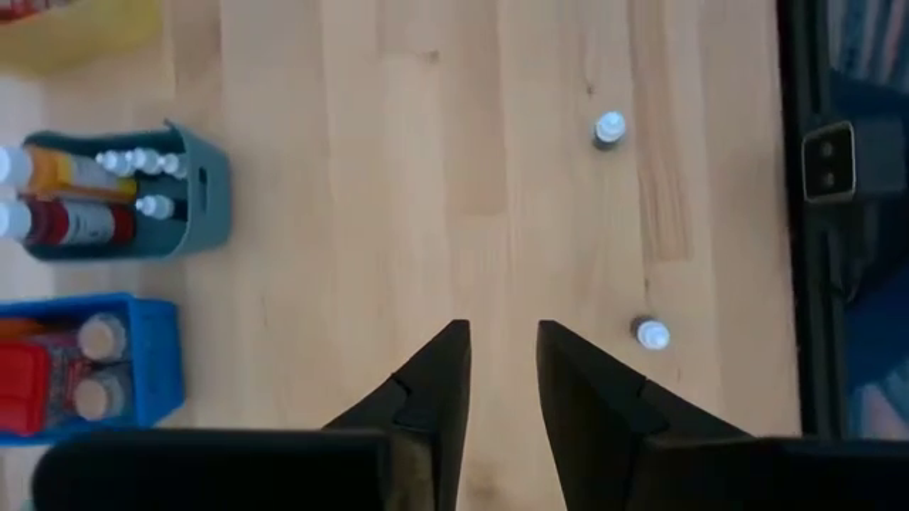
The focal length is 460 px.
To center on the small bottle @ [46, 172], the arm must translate left.
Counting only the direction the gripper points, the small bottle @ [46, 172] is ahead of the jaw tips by 23.4 centimeters.
